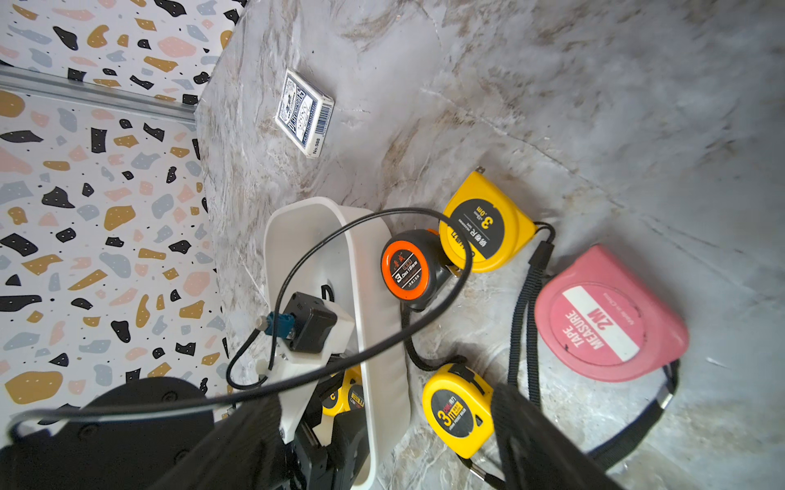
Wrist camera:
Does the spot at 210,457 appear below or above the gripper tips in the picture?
Below.

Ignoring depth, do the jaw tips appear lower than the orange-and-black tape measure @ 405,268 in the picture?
Yep.

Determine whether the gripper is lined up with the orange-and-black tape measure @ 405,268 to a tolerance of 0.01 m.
Nope.

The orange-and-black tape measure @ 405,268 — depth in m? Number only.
0.215

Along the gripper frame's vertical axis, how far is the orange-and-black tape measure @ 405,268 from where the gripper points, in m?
0.024 down

